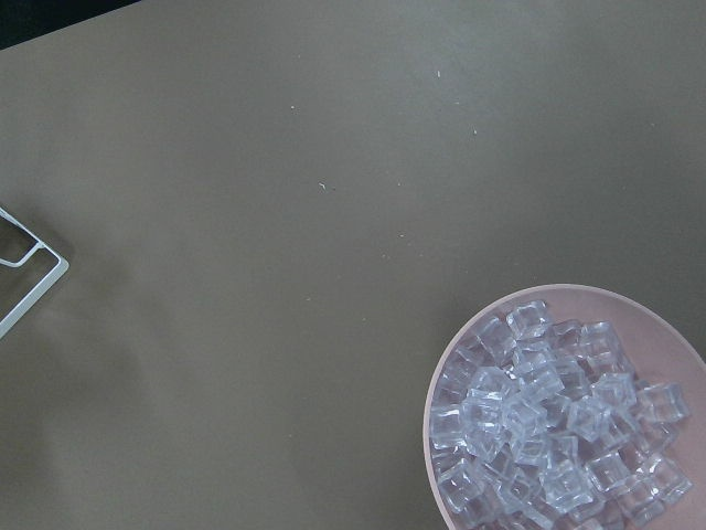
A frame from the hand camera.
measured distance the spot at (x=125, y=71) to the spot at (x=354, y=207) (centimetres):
25.5
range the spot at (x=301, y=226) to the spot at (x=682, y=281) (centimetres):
33.7
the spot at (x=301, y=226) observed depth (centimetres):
44.9
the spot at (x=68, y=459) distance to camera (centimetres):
38.9
